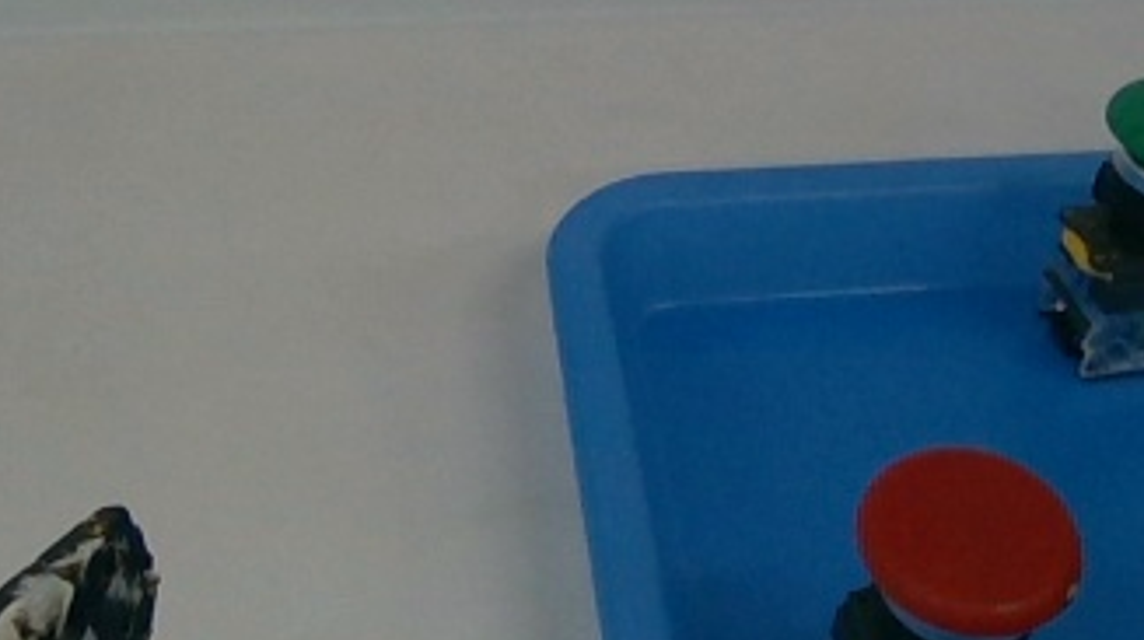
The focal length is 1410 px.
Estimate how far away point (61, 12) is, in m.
0.496
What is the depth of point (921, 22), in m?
0.530
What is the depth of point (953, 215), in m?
0.390
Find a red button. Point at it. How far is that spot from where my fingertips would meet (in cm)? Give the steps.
Where the fingertips would meet: at (743, 555), depth ≈ 10.0 cm
Red button: at (967, 547), depth ≈ 23.8 cm
Ahead = object depth - fingertip depth = 23.8 - 10.0 = 13.8 cm
Right of the fingertips ≈ 5.0 cm
Down from the fingertips ≈ 3.0 cm
Distance = √(ahead² + right² + down²) = √(13.8² + 5.0² + 3.0²) = 15.0 cm
